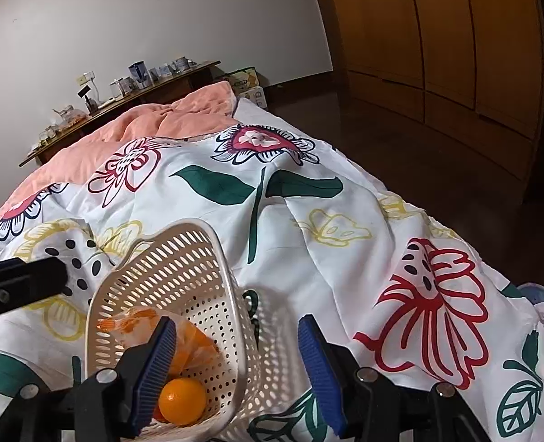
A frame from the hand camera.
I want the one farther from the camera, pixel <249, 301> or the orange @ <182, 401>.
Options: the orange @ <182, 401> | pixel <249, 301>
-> pixel <249, 301>
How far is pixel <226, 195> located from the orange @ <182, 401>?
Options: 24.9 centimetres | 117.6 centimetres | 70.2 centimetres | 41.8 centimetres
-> 24.9 centimetres
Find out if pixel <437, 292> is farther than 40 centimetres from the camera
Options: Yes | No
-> No
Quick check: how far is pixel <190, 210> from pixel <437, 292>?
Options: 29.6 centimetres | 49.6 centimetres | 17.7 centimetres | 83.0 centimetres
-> 29.6 centimetres
